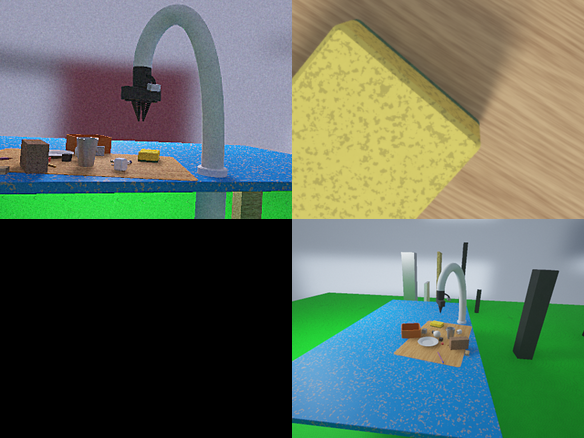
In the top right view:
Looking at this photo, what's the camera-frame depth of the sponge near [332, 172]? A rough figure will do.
Approximately 23 cm.
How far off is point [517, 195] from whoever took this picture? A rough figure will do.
Approximately 26 cm.
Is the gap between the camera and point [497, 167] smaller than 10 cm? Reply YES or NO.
NO.
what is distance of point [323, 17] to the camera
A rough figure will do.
Approximately 25 cm.
